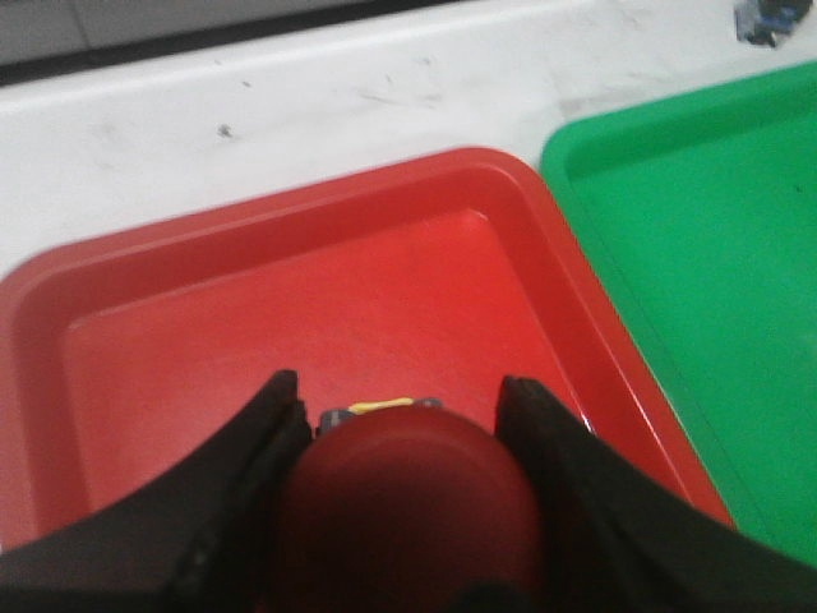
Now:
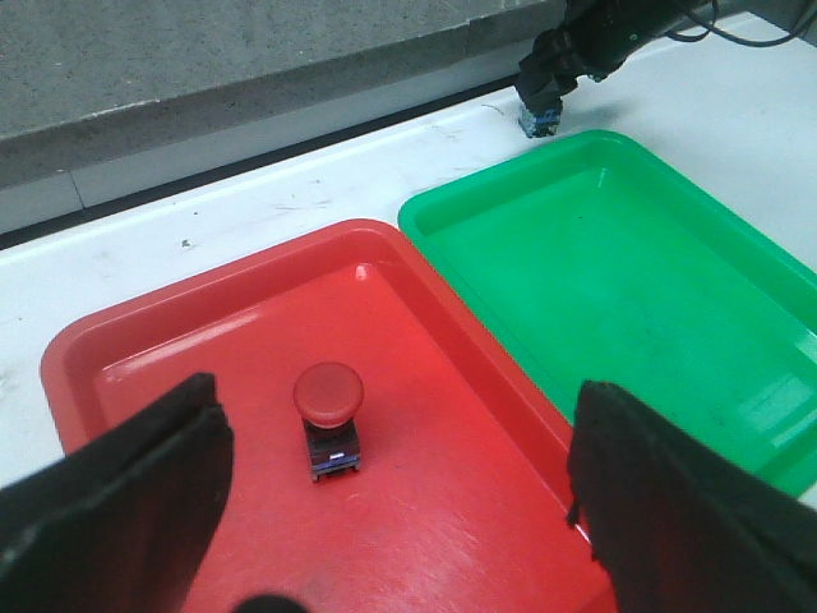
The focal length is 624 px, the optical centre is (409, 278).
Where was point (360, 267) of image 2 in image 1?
[468, 216]
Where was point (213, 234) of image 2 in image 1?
[266, 123]
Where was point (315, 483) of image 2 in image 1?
hidden
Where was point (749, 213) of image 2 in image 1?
out of view
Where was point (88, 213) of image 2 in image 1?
[95, 56]
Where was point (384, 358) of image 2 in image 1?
[485, 379]
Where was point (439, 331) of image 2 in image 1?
[575, 358]
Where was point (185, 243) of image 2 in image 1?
[225, 131]
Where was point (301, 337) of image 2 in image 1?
[369, 321]
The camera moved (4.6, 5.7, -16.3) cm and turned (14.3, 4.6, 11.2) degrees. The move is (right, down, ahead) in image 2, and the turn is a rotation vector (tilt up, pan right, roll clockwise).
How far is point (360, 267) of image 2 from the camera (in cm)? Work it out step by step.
In image 1: (468, 216)
Lens distortion: small
With the camera's turn undone = (468, 216) rotated by (-14.3, -4.6, -11.2) degrees = (420, 366)
Shift in y = 366 - 267 = 99 px
Pixels from centre = 366 - 278 = 88 px
Depth = (focal length · move down - pixels from centre · move ahead) / shift = (624 · 5.7 - 88 · (-16.3)) / 99 = (3556.8 - (-1434.4)) / 99 = 4991.2 / 99 = 50.4 cm
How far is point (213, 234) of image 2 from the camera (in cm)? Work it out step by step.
In image 1: (266, 123)
Lens distortion: small
With the camera's turn undone = (266, 123) rotated by (-14.3, -4.6, -11.2) degrees = (204, 315)
Shift in y = 315 - 234 = 81 px
Pixels from centre = 315 - 278 = 37 px
Depth = (focal length · move down - pixels from centre · move ahead) / shift = (624 · 5.7 - 37 · (-16.3)) / 81 = (3556.8 - (-603.1)) / 81 = 4159.9 / 81 = 51.4 cm
